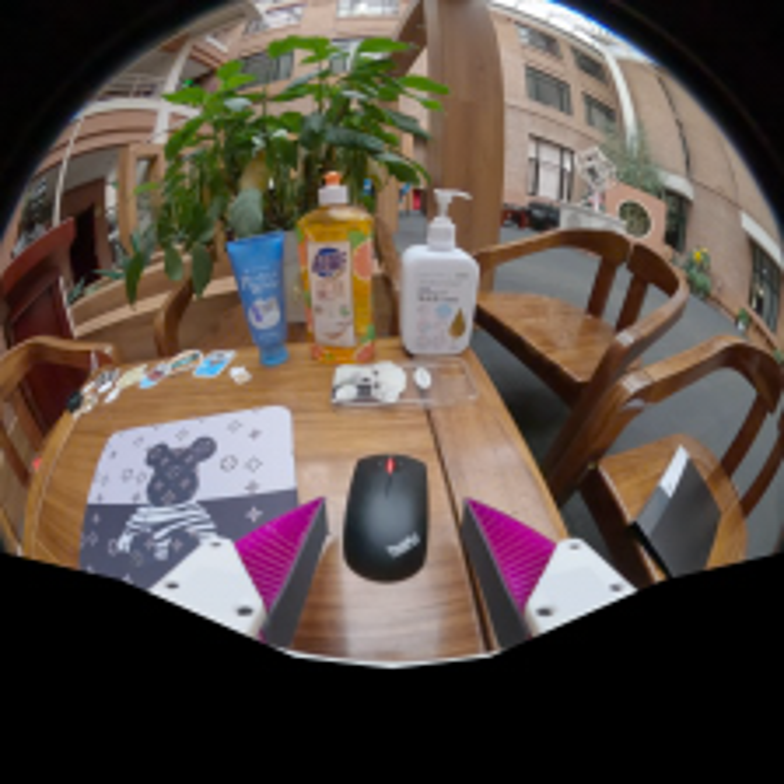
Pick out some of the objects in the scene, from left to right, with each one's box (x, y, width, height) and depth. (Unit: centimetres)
1. bear mouse pad: [80, 406, 218, 182], 20.5 cm
2. sticker: [140, 364, 28, 24], 35.0 cm
3. wooden chair: [154, 217, 245, 140], 82.1 cm
4. sticker: [172, 350, 31, 24], 37.8 cm
5. sticker: [192, 350, 42, 28], 36.9 cm
6. blue tube: [228, 231, 59, 137], 29.5 cm
7. orange dish soap bottle: [298, 172, 76, 192], 27.5 cm
8. clear plastic case: [332, 357, 148, 49], 32.1 cm
9. black computer mouse: [343, 455, 84, 126], 19.6 cm
10. white pump bottle: [399, 189, 81, 165], 31.3 cm
11. wooden chair: [476, 228, 214, 252], 72.4 cm

